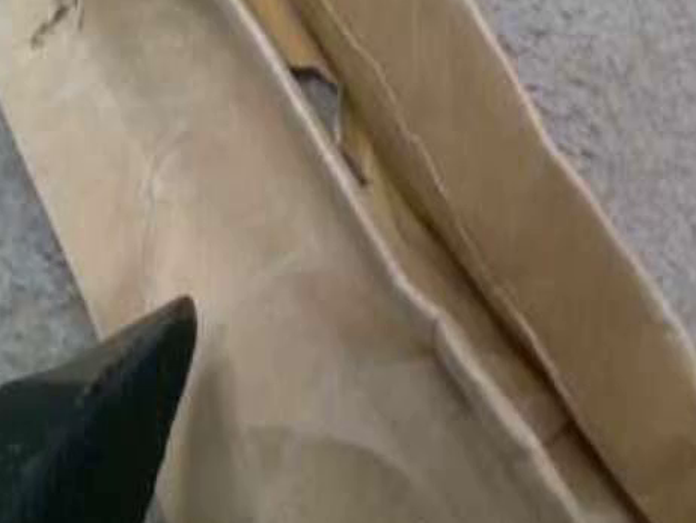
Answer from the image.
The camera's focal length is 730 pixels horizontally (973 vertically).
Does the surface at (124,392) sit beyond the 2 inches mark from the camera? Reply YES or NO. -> YES
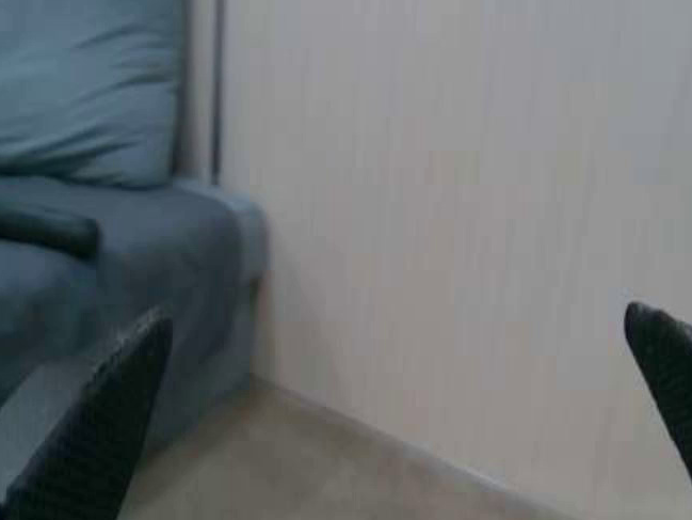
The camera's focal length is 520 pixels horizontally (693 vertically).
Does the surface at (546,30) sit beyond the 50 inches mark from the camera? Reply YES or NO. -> NO
